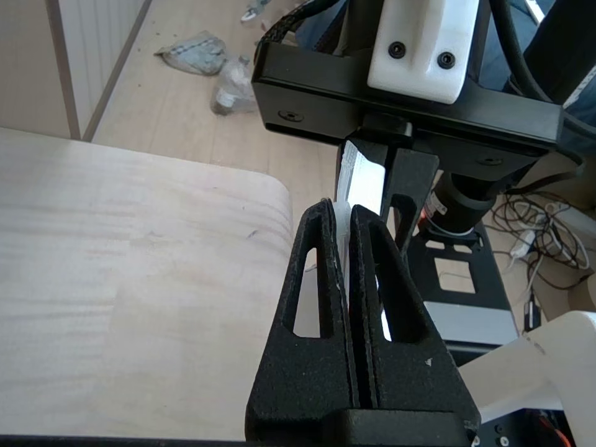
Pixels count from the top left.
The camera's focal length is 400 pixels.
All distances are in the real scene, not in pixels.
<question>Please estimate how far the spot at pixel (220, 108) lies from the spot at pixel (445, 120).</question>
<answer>Roughly 133.4cm</answer>
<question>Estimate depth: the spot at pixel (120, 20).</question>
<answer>Roughly 137.0cm</answer>
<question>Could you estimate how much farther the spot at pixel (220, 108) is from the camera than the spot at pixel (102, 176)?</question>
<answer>Roughly 108.8cm</answer>
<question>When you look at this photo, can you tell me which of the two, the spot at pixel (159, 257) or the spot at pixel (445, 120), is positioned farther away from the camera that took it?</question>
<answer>The spot at pixel (159, 257)</answer>
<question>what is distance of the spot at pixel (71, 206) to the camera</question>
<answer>Roughly 29.7cm</answer>
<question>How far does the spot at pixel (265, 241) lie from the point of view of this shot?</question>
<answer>Roughly 32.4cm</answer>
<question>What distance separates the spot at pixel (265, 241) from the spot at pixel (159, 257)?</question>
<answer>Roughly 8.1cm</answer>
